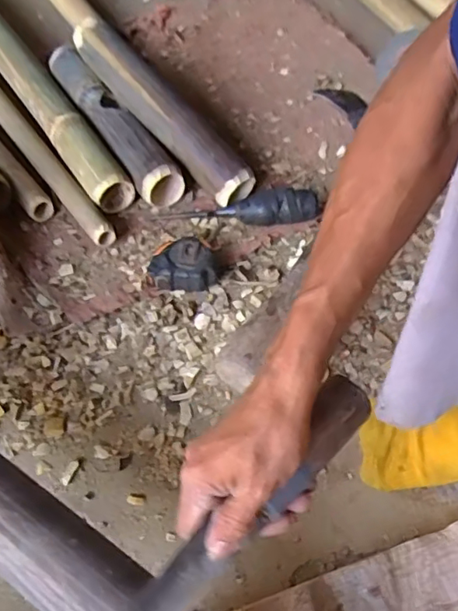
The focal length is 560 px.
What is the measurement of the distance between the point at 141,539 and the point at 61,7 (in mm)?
778

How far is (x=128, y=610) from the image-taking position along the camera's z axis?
30.7cm

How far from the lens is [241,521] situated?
0.32 m

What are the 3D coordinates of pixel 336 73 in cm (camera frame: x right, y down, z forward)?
(14.1, -29.1, 79.5)

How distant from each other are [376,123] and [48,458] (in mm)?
393

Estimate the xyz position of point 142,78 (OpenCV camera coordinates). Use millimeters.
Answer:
(-97, -249, 698)

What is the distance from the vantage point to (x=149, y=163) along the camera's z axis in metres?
0.65

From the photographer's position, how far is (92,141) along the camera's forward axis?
2.263 ft

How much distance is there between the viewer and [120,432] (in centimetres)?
52.9

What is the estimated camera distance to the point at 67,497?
49.2 cm

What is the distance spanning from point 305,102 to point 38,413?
513 mm

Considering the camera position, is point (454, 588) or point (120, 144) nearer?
point (454, 588)

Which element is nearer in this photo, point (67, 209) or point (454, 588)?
point (454, 588)

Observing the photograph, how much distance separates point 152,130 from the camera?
68.8 centimetres

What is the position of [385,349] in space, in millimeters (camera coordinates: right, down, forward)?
(161, 49, 572)

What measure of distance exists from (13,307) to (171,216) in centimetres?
20.6

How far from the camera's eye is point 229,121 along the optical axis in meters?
0.76

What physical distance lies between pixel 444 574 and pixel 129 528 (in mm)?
268

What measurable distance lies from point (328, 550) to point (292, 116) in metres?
0.54

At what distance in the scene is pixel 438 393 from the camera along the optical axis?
32.2cm
